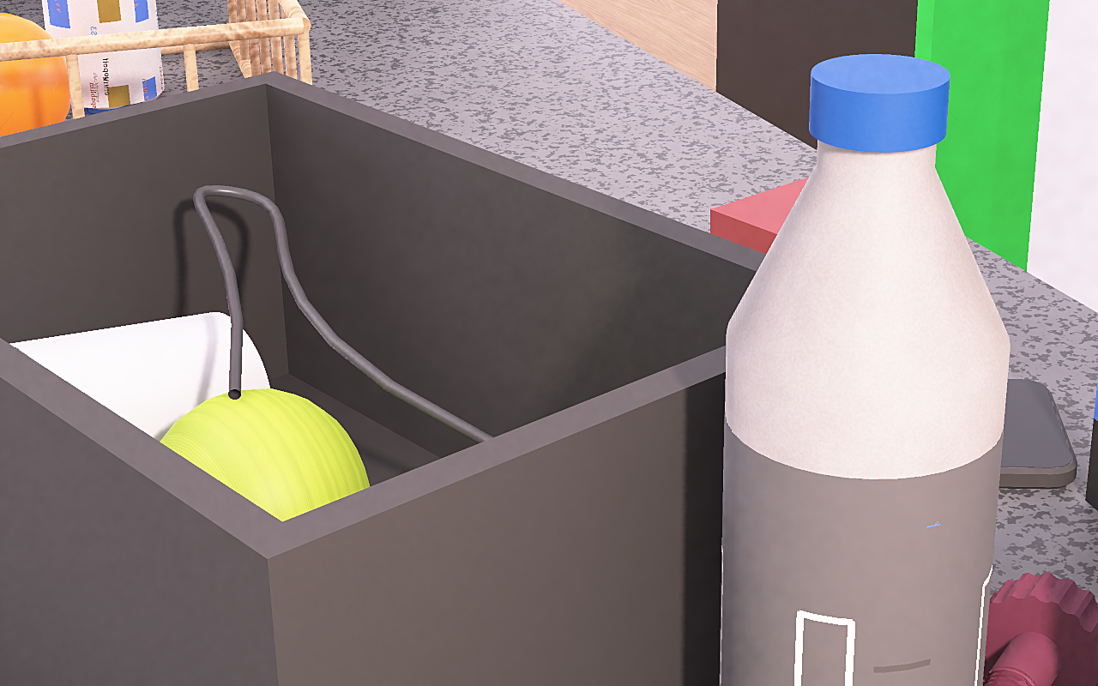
less depth (point (x=964, y=3) vs point (x=810, y=222)): Point (x=810, y=222)
true distance the bottle at (x=864, y=410) to point (x=428, y=577): 0.105 m
point (x=635, y=365) vs point (x=428, y=577) nearer: Point (x=428, y=577)
point (x=26, y=49) to point (x=105, y=537) depth separation: 0.383 m
the bottle at (x=864, y=410) range from camera: 0.435 m
line length point (x=635, y=365) to point (x=105, y=537): 0.190 m
depth at point (x=960, y=392): 0.438 m
